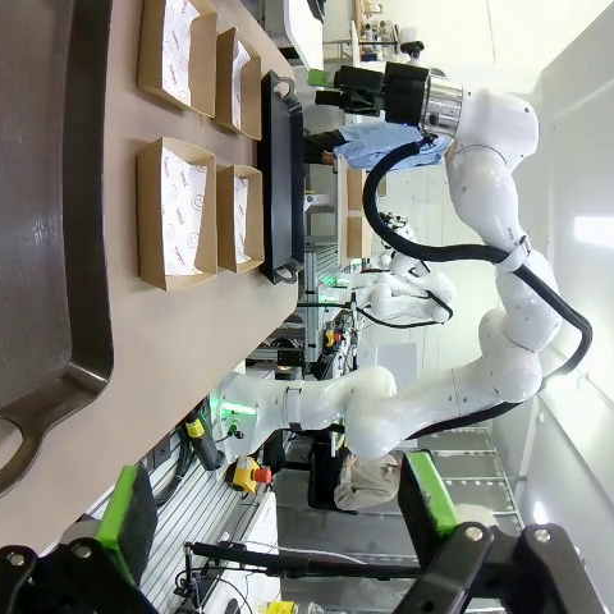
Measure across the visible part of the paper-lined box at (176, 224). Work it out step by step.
Actual size ≈ 15.8 cm
Edges: (175, 139), (178, 289)
Apparent size = √((178 − 175)² + (289 − 139)²) = 150 px
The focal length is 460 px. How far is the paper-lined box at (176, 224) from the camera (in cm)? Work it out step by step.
Distance from the camera = focal length × actual size ÷ apparent size = 460 × 15.8 ÷ 150 = 48.5 cm
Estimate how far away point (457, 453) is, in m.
4.78
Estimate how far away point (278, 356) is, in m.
2.68
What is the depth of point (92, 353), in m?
0.33
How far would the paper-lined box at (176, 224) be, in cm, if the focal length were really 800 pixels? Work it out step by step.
Distance from the camera = focal length × actual size ÷ apparent size = 800 × 15.8 ÷ 150 = 84.3 cm
